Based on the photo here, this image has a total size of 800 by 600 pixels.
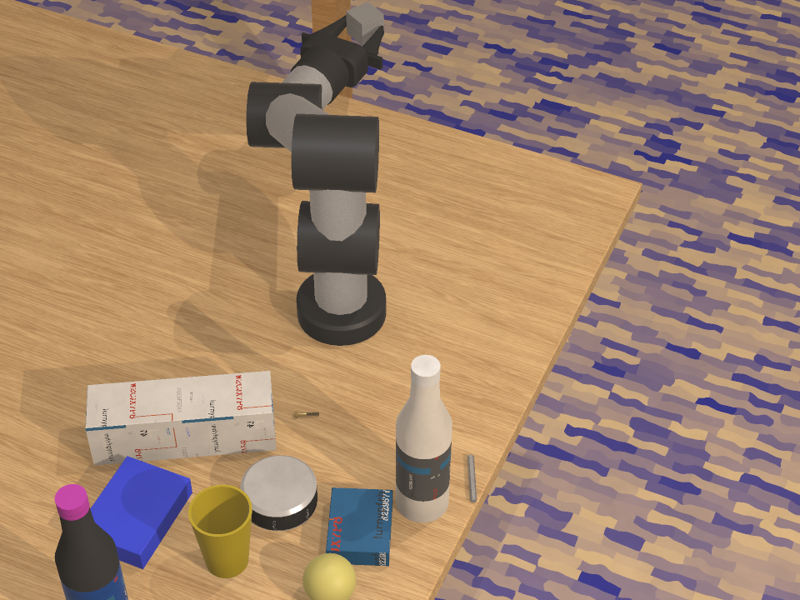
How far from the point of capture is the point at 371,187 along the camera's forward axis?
165.1 centimetres

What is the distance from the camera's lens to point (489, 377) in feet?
5.877

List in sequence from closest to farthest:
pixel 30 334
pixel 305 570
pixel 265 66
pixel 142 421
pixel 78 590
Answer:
pixel 78 590
pixel 305 570
pixel 142 421
pixel 30 334
pixel 265 66

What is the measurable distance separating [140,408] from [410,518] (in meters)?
0.330

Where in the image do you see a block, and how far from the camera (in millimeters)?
[363, 22], 2063 millimeters

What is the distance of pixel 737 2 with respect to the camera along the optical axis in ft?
11.960

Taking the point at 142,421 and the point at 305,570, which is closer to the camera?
the point at 305,570

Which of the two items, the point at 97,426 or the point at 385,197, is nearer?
the point at 97,426

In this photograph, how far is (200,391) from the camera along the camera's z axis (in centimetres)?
168.3

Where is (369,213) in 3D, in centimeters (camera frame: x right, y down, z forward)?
(-3.6, -10.2, 173.5)

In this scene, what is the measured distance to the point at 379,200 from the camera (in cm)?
201.4

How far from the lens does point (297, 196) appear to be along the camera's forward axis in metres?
2.019

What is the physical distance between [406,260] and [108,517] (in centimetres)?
54.3

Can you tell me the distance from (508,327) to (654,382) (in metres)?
0.999

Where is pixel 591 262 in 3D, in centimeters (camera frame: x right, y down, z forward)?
(25.1, -4.9, 193.1)

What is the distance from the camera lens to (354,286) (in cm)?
178.8

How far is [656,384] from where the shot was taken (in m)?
2.776

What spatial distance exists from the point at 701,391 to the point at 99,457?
1.413 meters
